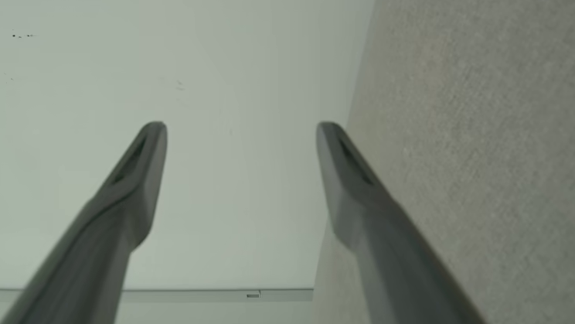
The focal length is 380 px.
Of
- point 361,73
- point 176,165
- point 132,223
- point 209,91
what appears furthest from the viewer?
point 176,165

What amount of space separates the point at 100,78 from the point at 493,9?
597 mm

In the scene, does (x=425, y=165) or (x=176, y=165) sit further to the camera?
(x=176, y=165)

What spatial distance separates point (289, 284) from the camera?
108.7cm

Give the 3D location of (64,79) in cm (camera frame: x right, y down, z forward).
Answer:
(-39.0, -14.2, 60.3)

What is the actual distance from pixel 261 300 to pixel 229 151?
51.7cm

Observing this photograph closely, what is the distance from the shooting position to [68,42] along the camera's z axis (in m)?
0.56

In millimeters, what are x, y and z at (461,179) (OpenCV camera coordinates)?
(100, 9, 237)

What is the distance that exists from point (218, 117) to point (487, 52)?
0.53 metres

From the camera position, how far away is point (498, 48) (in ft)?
0.64

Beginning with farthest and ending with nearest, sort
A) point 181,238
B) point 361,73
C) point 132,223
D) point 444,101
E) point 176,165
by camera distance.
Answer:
point 181,238 > point 176,165 > point 361,73 > point 444,101 > point 132,223

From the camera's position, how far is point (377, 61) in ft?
1.19

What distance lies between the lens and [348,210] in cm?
8.5

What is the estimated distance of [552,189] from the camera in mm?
174

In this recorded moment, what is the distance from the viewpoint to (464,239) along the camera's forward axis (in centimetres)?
23.8

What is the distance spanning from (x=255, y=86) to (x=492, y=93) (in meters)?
0.48

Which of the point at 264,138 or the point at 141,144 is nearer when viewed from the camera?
the point at 141,144

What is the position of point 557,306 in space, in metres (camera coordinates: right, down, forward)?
(0.113, 0.060, 0.178)

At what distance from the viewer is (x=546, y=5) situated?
0.545 feet

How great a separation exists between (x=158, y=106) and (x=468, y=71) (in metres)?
0.55

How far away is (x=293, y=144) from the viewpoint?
0.74 m

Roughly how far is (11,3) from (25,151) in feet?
1.03

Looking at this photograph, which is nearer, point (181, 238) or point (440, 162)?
point (440, 162)
